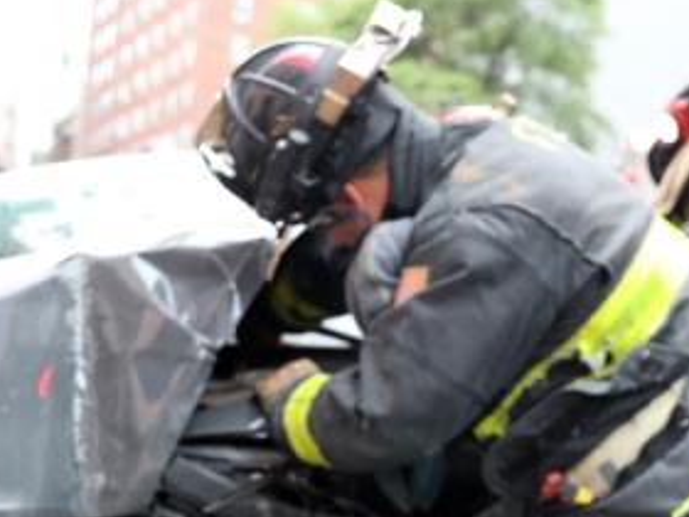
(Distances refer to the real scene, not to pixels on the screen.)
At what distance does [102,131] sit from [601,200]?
547cm

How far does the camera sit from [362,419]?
262 cm

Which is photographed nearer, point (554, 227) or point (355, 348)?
point (554, 227)

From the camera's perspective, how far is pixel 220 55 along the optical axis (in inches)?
560

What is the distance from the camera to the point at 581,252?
266cm

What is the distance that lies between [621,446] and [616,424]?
0.04m

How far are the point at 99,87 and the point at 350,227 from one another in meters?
4.45

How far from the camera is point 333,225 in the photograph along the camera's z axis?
296 cm

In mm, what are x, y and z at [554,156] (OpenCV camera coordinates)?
(334, -162, 2803)

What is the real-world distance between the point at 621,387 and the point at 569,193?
0.31 metres

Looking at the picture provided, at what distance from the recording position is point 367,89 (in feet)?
9.29

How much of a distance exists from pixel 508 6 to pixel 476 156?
36.1 meters

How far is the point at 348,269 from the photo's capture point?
2.97m

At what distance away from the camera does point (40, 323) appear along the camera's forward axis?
2739 mm

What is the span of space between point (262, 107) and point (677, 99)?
1.60 metres

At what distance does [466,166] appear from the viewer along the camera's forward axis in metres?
2.78

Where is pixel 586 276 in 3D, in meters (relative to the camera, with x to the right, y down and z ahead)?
(0.37, 0.03, 2.67)

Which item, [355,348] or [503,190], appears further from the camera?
[355,348]

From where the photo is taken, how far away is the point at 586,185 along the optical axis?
2755 mm

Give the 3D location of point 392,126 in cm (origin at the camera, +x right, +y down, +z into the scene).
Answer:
(8, -21, 287)
